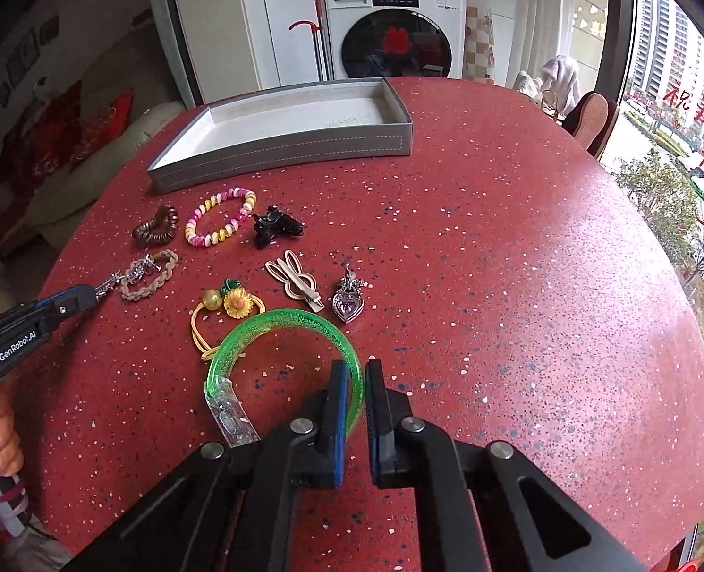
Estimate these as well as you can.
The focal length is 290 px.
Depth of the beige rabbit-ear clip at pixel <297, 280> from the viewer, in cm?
18
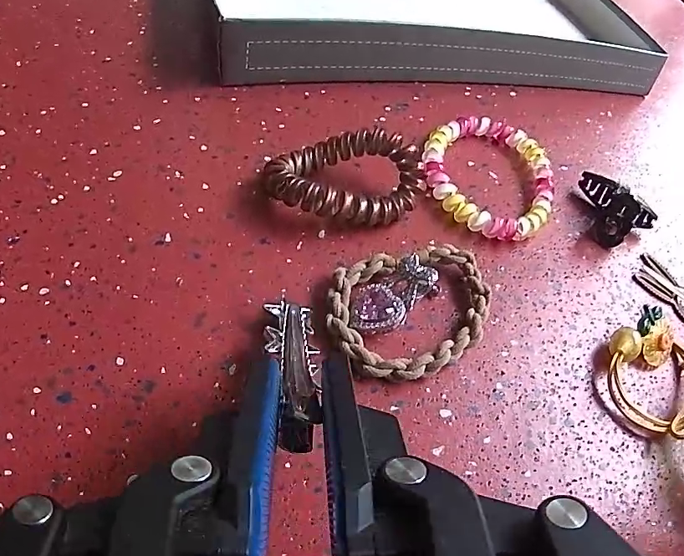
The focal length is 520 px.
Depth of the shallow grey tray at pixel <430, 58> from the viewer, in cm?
23
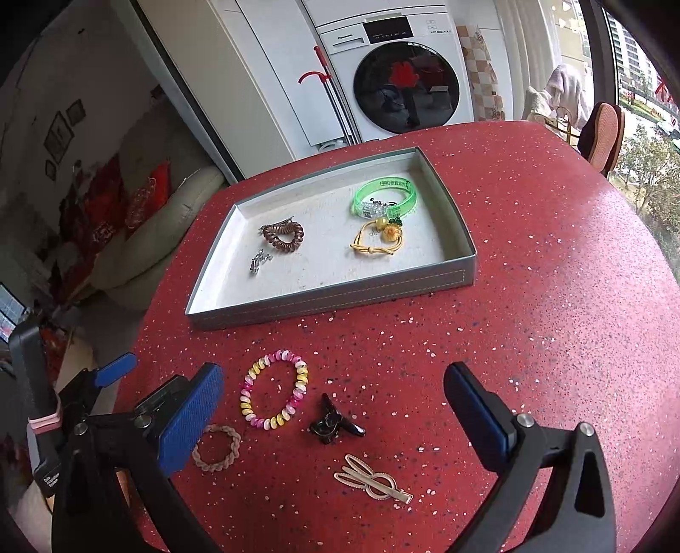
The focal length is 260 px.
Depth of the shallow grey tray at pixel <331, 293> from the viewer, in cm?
21
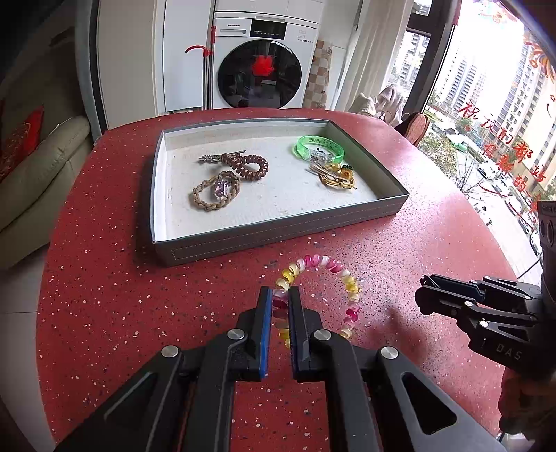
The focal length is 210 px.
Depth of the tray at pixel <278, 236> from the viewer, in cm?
20
